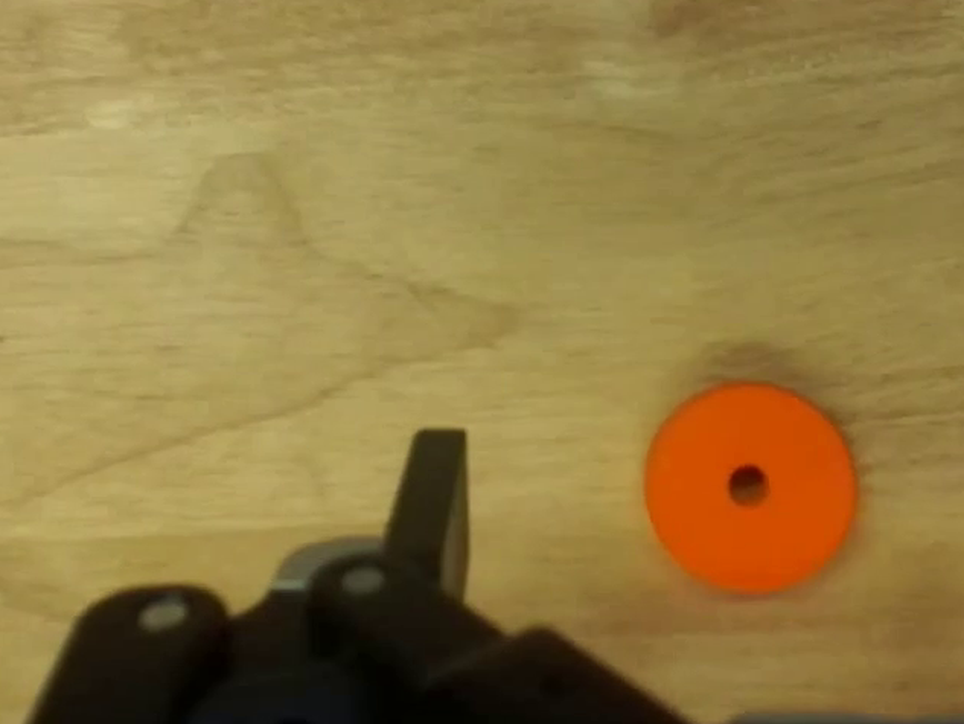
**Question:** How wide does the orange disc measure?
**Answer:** Roughly 1.5 inches.

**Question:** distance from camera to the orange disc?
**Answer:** 7.9 inches, roughly.

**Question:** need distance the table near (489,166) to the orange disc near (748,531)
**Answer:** My estimate is 3.3 inches.

